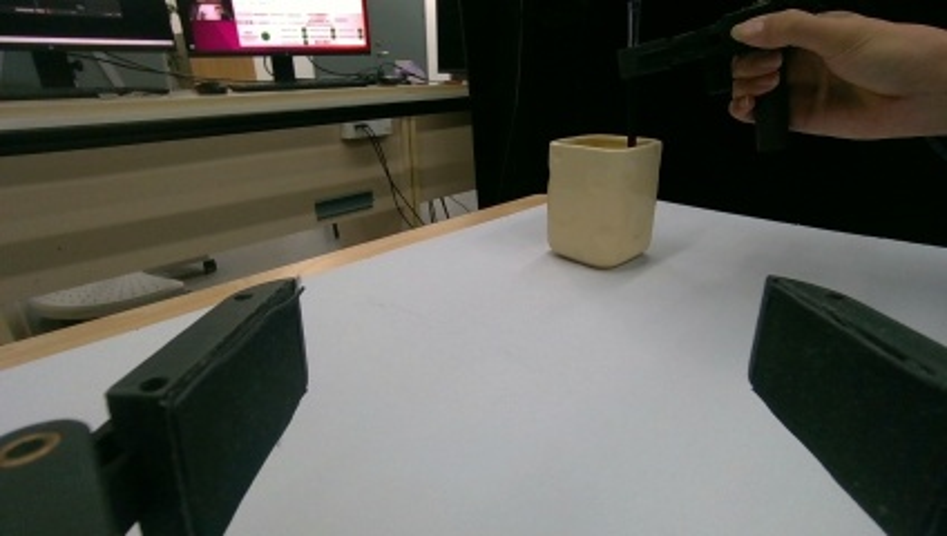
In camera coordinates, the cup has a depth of 40.6 cm.
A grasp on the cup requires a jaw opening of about 9.6 cm.
